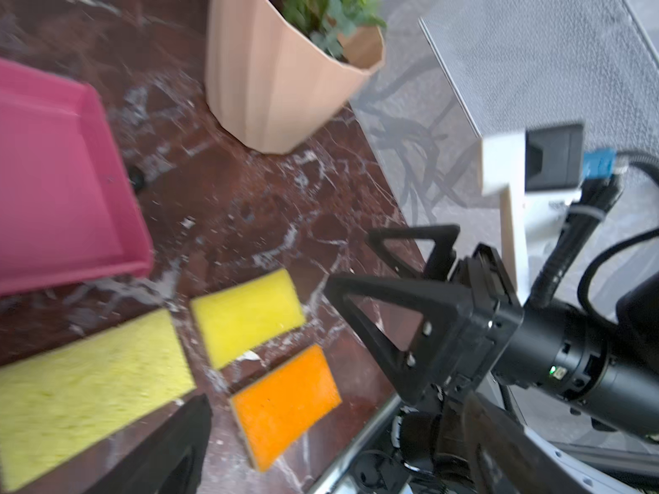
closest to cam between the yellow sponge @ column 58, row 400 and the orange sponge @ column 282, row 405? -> The closer one is the yellow sponge.
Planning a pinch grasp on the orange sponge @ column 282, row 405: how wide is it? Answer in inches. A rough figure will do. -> About 3 inches.
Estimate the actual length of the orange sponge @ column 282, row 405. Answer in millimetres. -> I'd guess 113 millimetres.
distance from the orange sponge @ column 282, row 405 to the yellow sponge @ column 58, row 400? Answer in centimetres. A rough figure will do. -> roughly 18 centimetres
